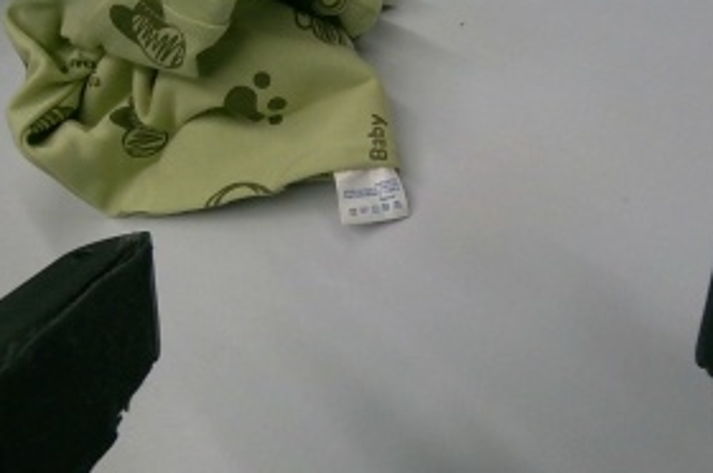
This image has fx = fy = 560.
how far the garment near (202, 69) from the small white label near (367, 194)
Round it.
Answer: Roughly 8 centimeters.
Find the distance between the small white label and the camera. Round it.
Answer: Roughly 20 centimeters.
